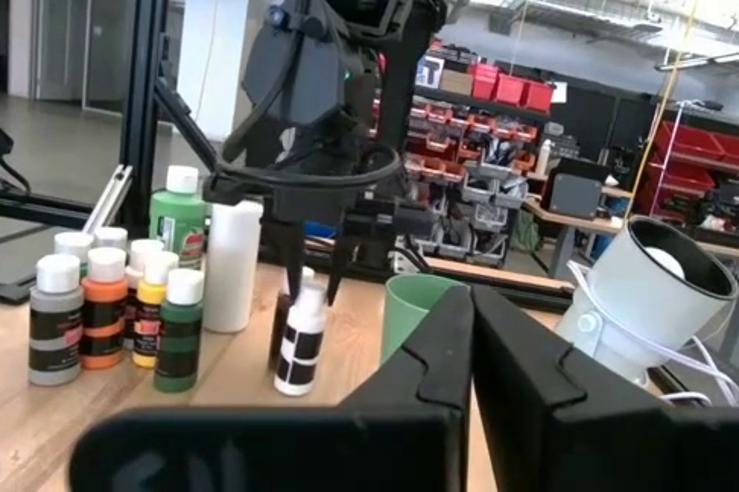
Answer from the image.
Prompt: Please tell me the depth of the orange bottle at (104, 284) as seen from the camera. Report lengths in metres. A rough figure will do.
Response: about 0.40 metres

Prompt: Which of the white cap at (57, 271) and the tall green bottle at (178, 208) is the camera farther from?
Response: the tall green bottle

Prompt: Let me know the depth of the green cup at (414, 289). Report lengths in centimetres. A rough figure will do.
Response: about 43 centimetres

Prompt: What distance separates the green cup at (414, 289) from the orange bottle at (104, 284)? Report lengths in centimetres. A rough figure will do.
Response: about 26 centimetres

